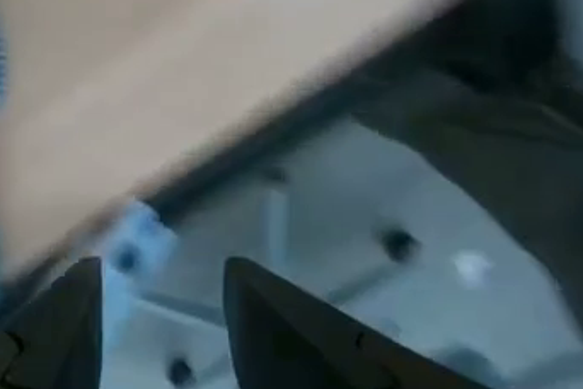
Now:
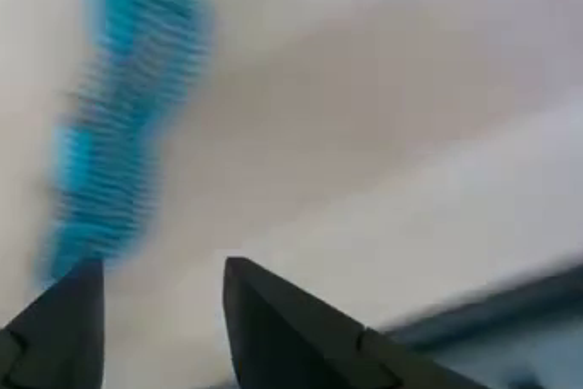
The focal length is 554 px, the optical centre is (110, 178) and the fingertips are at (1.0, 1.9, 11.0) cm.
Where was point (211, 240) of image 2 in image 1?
[57, 82]
